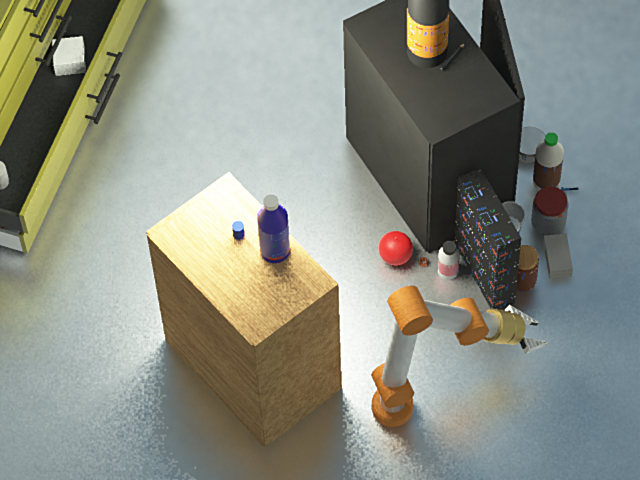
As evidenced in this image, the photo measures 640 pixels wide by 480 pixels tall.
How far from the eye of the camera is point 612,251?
17.061ft

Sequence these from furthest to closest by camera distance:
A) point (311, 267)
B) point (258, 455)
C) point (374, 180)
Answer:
1. point (374, 180)
2. point (258, 455)
3. point (311, 267)

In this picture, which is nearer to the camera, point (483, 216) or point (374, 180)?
point (483, 216)

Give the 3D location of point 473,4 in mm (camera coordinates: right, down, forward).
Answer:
(378, -580, 5566)

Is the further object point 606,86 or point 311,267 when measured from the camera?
point 606,86

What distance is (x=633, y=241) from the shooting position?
5.212 m

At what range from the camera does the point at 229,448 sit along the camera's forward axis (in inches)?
195.68

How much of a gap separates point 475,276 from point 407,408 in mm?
376

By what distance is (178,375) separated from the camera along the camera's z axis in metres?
5.065

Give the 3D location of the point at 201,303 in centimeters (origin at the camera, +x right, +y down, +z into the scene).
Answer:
(-24.5, 13.1, 468.0)

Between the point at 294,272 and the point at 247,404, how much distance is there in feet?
1.226

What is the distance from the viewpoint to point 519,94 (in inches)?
191.90

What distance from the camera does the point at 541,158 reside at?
5.176 metres

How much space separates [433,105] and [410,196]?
1.052 feet

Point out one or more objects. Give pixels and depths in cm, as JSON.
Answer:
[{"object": "jar", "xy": [549, 211], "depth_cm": 514.5}]

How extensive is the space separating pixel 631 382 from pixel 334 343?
2.285 feet

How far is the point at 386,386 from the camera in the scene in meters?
4.871

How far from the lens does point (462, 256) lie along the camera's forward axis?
519.4 cm
